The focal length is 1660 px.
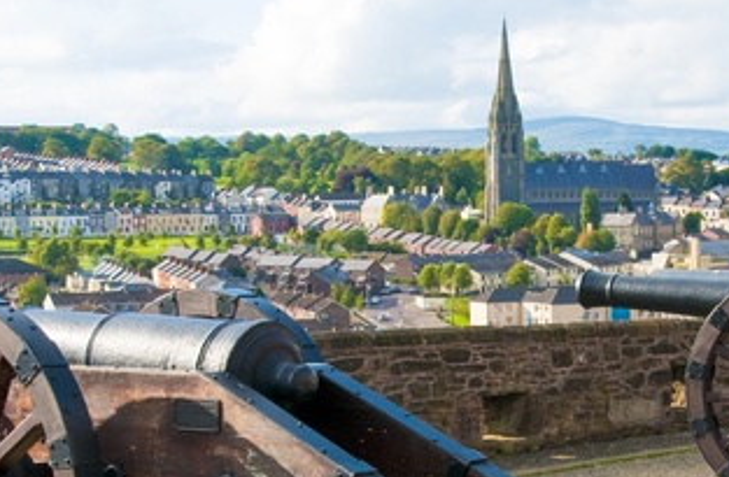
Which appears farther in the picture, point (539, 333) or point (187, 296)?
point (539, 333)

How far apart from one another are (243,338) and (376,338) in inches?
204

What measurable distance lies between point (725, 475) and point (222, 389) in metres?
4.54

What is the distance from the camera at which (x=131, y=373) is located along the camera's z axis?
5153 millimetres

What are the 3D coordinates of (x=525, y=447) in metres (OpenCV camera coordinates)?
(1.07, 1.39, 10.94)

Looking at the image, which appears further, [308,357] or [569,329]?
[569,329]

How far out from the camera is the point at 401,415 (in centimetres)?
543

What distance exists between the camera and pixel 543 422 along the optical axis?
438 inches

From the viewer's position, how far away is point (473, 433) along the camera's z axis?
10.8 meters

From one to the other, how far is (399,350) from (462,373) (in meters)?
0.54

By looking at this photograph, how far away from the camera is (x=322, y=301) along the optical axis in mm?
66479

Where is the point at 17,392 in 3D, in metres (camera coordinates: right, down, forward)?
(-1.21, 0.54, 5.86)

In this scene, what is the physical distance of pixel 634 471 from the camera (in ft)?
33.4

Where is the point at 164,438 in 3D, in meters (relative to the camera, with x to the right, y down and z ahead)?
(-0.61, 0.61, 5.06)

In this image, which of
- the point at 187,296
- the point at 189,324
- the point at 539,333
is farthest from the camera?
the point at 539,333

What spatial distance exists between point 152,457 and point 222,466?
0.25 m

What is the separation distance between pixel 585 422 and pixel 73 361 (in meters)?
6.56

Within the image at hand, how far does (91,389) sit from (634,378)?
275 inches

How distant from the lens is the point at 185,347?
5152 mm

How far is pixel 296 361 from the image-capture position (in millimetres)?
5400

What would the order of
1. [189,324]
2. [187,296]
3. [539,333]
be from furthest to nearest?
1. [539,333]
2. [187,296]
3. [189,324]

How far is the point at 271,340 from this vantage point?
5276mm
